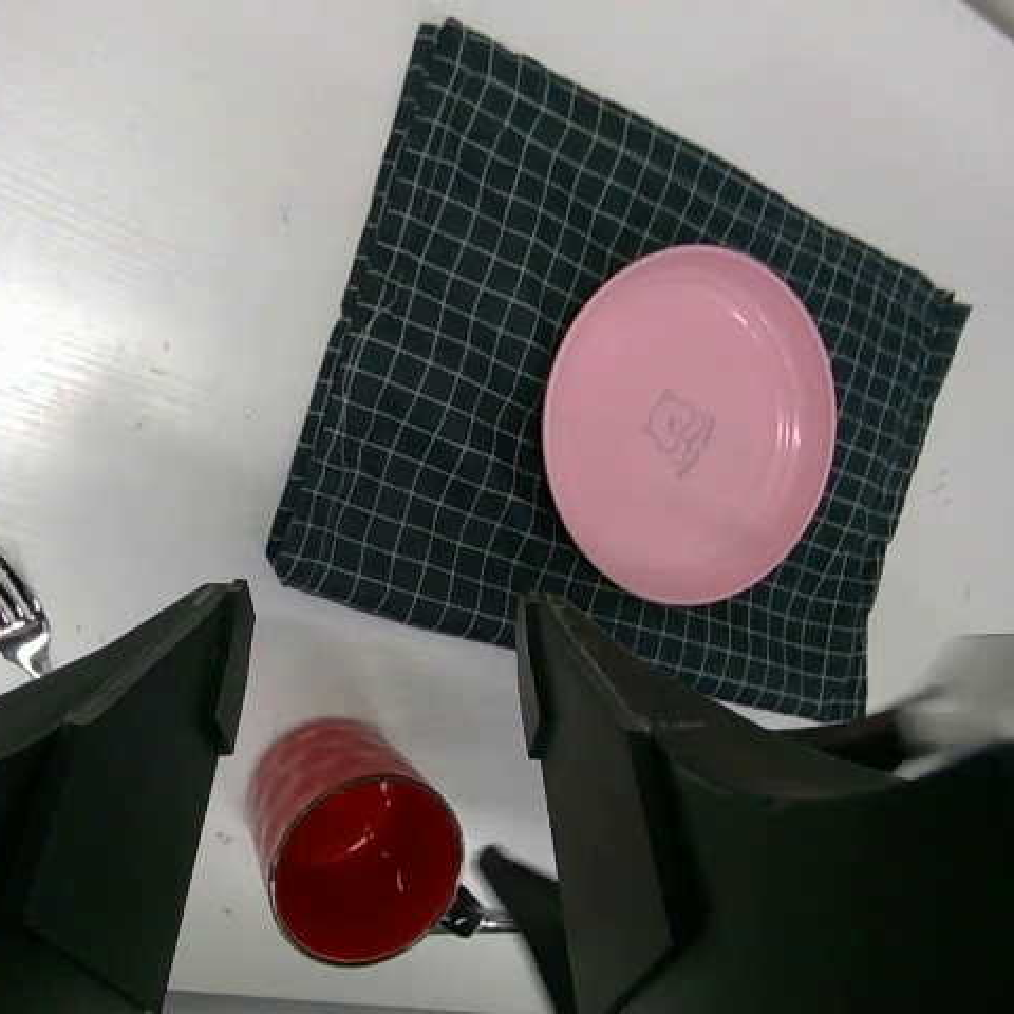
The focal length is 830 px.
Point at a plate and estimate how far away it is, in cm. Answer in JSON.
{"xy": [691, 385], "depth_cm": 48.1}
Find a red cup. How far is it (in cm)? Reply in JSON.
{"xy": [358, 839], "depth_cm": 43.7}
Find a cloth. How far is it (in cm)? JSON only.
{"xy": [522, 189], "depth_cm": 42.6}
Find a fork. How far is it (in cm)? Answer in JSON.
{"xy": [5, 611], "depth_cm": 37.1}
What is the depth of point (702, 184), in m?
0.459
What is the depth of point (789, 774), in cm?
6.8
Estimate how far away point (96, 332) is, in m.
0.373
